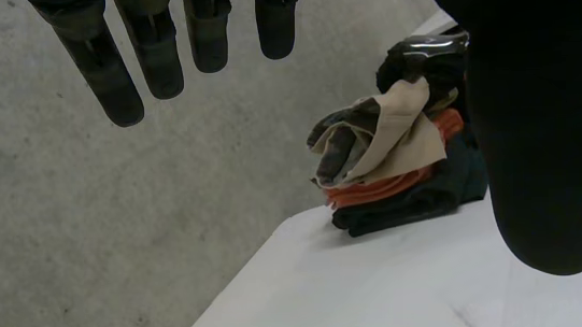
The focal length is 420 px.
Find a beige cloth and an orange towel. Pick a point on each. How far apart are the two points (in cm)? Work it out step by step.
Beige cloth: at (399, 142), depth ~ 56.9 cm
Orange towel: at (449, 123), depth ~ 60.0 cm
Difference in the image plane ~ 8.6 cm
Depth difference = 60.0 - 56.9 = 3.1 cm
Total distance = sqrt(difference in the image plane**2 + depth difference**2) = sqrt(8.6**2 + 3.1**2) = 9.1 cm
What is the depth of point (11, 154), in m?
0.609
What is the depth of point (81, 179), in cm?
67.6
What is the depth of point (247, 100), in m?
1.015
